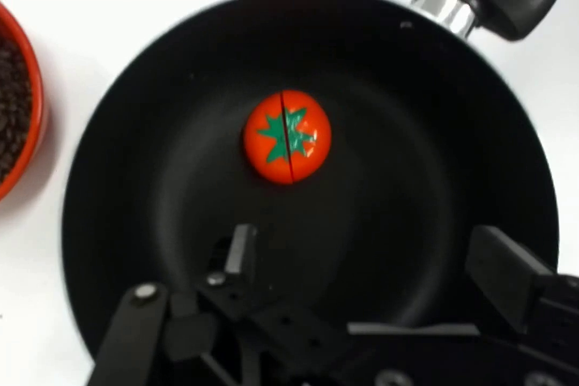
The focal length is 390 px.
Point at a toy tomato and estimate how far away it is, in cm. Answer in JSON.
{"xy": [287, 134], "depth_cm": 24.9}
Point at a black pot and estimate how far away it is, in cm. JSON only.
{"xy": [434, 169], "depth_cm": 27.3}
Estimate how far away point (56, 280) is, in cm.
30.8
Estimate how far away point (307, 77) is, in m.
0.272
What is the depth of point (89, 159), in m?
0.212
